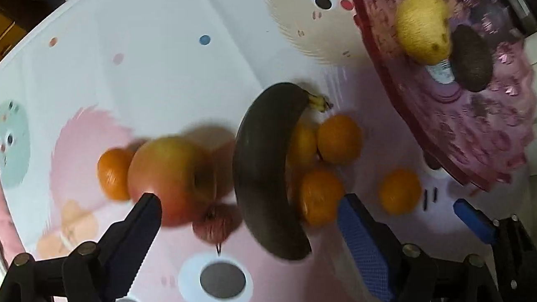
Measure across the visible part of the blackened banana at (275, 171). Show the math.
True size ≈ 11.7 cm
Endpoints: (266, 249), (287, 82)
Size in pixels = √((287 − 266)² + (249 − 82)²) = 168 px
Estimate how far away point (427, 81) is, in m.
0.218
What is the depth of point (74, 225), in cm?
20.6
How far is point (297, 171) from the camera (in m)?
0.190
